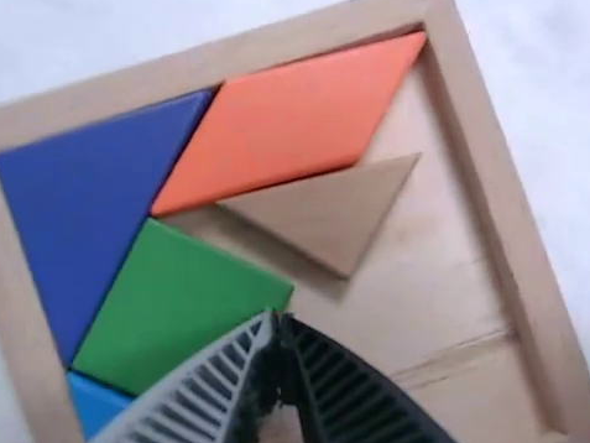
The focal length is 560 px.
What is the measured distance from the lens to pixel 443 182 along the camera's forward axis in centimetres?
14.3

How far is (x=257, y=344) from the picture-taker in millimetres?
112

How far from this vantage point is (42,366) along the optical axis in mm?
128

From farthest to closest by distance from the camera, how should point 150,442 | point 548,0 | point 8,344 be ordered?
point 548,0, point 8,344, point 150,442

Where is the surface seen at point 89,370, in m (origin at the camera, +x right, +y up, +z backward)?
(-0.046, -0.034, -0.127)

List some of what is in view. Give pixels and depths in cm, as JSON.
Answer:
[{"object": "orange parallelogram", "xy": [292, 120], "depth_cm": 13.8}, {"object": "plain wooden triangle", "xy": [329, 213], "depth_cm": 13.7}, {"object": "square wooden tray", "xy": [478, 157], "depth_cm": 14.3}, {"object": "blue triangle", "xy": [82, 194], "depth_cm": 13.1}]

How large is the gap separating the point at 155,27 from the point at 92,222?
2.02 inches

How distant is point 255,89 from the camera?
13.8 centimetres

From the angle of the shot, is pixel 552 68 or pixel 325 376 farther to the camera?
pixel 552 68

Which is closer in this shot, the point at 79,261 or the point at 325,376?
the point at 325,376

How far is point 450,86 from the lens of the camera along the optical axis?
0.144 metres

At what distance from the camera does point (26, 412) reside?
0.416ft

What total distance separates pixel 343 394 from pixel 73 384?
0.217ft

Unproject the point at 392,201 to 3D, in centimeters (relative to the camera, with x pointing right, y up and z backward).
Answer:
(2.5, 0.5, -13.9)

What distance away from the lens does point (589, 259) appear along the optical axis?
0.478ft

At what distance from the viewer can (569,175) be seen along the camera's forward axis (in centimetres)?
14.8

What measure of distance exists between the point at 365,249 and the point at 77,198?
0.226 feet
